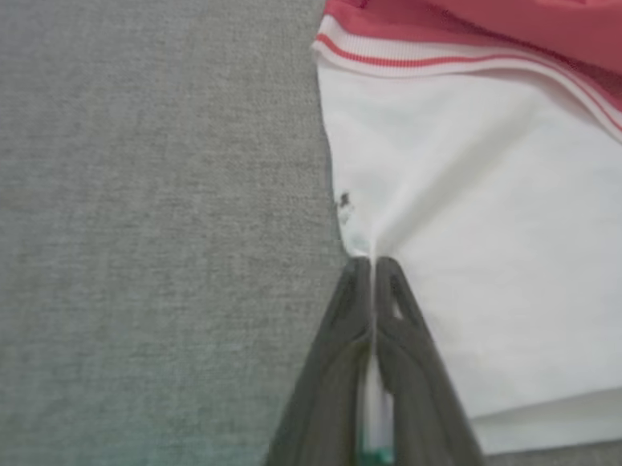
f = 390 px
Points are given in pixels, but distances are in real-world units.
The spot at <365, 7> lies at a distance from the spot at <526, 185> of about 85 millimeters.
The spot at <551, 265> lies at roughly 97 millimeters from the camera.
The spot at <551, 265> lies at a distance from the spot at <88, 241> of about 117 millimeters.
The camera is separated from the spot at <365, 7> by 137 millimeters.
